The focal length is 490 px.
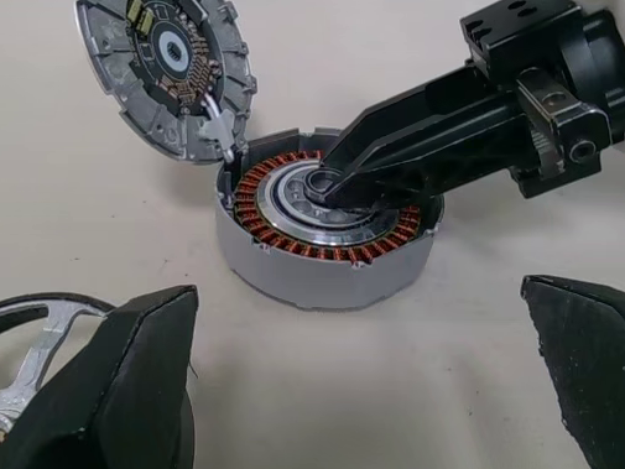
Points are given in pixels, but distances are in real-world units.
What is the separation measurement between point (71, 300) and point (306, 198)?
8.7 cm

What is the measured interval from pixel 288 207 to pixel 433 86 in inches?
2.82

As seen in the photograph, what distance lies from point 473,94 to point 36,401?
0.160 m

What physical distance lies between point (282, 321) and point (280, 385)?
0.024 meters

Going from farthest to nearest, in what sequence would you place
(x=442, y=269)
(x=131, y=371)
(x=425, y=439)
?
(x=442, y=269), (x=425, y=439), (x=131, y=371)

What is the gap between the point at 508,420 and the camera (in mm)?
147

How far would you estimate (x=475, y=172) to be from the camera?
0.165 m

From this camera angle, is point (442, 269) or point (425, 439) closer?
point (425, 439)

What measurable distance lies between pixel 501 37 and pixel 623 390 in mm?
112

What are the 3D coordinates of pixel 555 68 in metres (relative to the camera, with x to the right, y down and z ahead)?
(0.074, -0.051, 0.149)

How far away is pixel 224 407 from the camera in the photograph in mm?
138

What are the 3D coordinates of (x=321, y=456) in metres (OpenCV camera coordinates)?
(0.002, 0.061, 0.132)

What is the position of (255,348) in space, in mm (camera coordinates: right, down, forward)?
(-18, 36, 154)

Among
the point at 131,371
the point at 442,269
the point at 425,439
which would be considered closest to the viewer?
the point at 131,371

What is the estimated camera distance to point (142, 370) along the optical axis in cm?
7.3

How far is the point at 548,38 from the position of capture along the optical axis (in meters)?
0.144

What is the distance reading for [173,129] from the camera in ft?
0.553

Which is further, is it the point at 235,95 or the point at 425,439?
the point at 235,95

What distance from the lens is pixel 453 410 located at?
147mm

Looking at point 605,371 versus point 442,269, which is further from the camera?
point 442,269

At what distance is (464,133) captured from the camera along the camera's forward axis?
0.155 m

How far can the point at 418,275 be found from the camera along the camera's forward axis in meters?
0.184

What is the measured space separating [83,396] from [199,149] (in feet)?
0.417
